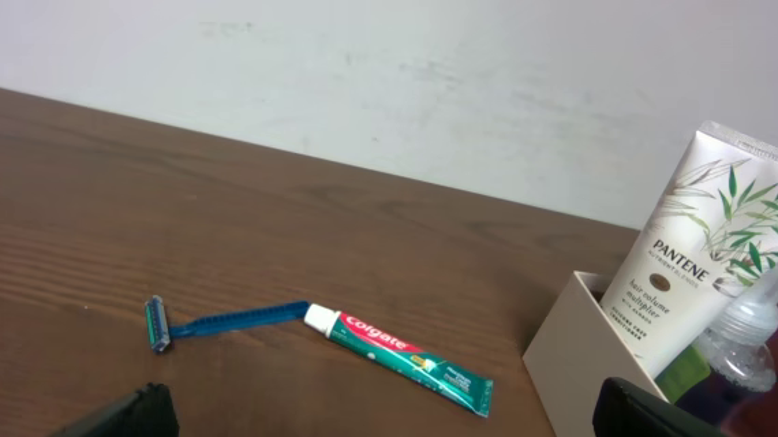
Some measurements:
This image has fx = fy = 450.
### lateral delta fingertips to the bottle at (730, 347)
In cm, please.
Right by 20.9 cm.

### Question for the scene: gripper goes 8 cm ahead in its facing direction — is the tube at (728, 224) still beyond it? Write 1 for yes and 0 for no.
1

### Still short of the bottle at (730, 347) after the jaws advance 30 cm straight ahead? Write 1 for yes and 0 for no.
0

### distance left right from fingers to the tube at (728, 224) (cm)?
Right by 19.0 cm.

